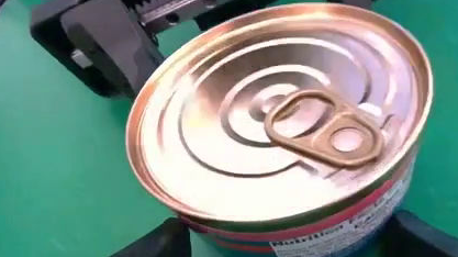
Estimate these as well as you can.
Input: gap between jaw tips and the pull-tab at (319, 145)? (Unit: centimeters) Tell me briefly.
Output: The gap from the gripper tips to the pull-tab at (319, 145) is around 3.3 cm.
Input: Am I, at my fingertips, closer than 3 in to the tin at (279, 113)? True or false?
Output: True
